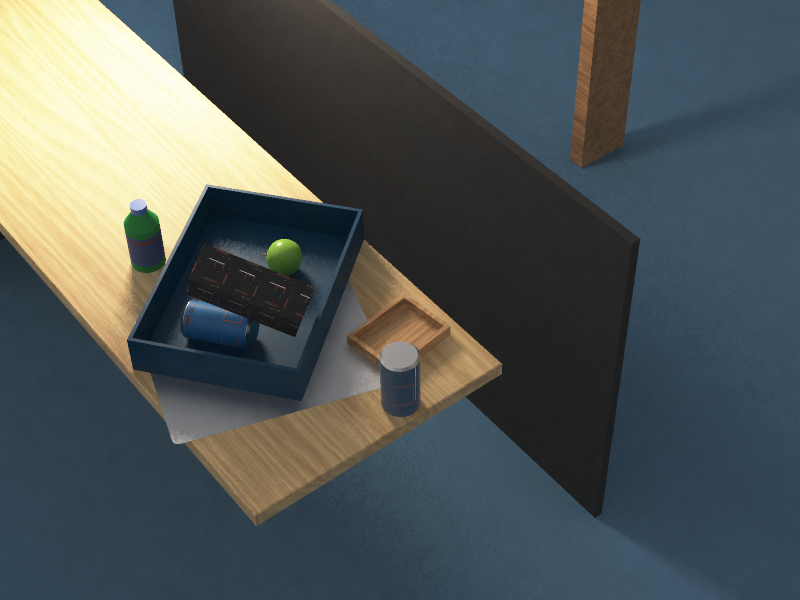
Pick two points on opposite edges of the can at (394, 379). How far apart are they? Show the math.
Physical size: about 6.5 cm
Edge pixels: (380, 379), (420, 379)
Size in pixels = 420 - 380 = 40 px
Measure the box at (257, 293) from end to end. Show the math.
Physical size: about 19.8 cm
Edge pixels: (193, 268), (304, 311)
Size in pixels = sqrt((304 - 193)^2 + (311 - 268)^2) = 119 px
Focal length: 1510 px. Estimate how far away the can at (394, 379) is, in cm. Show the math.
Distance from the camera = focal length * physical size / size in pixels = 1510 * 6.5 / 40 = 245.4 cm
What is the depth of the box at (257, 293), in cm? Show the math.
Distance from the camera = focal length * physical size / size in pixels = 1510 * 19.8 / 119 = 251.2 cm
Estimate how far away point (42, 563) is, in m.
3.114
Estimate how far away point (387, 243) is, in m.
3.369
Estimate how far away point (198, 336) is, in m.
2.579
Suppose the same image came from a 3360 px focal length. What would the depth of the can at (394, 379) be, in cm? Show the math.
Distance from the camera = focal length * physical size / size in pixels = 3360 * 6.5 / 40 = 546.0 cm
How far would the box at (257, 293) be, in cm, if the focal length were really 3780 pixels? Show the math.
Distance from the camera = focal length * physical size / size in pixels = 3780 * 19.8 / 119 = 628.9 cm
